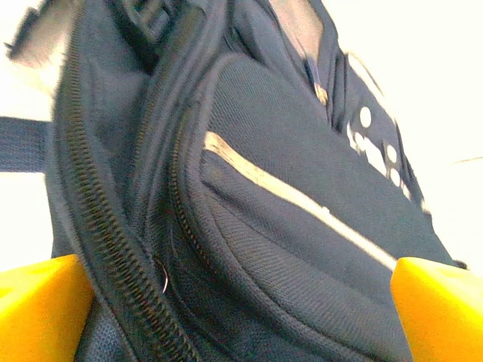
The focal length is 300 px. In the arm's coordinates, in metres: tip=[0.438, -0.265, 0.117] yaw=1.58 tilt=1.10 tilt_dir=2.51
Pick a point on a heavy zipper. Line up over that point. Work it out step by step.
Heavy zipper: pixel (113, 249)
Spot straight below the gripper: (230, 271)
Gap right in the image ≈ -0.039 m
Gap up in the image ≈ 0.005 m
Image right, in the arm's axes = (cos(yaw), sin(yaw)) = (cos(1.58), sin(1.58)) = (-0.009, 1.000)
Image up, in the arm's axes = (-sin(yaw), cos(yaw)) = (-1.000, -0.009)
Move = gap right × image right + gap up × image up = -0.039 × (-0.009, 1.000) + 0.005 × (-1.000, -0.009) = (-0.005, -0.039) m
Target = tip + move = (0.438, -0.265) + (-0.005, -0.039) = (0.433, -0.304) m
Length of the move = √((-0.005)² + (-0.039)²) = 0.039 m
Lined up before moving (within 0.02 m)? 0.039 ≥ 0.02, so no
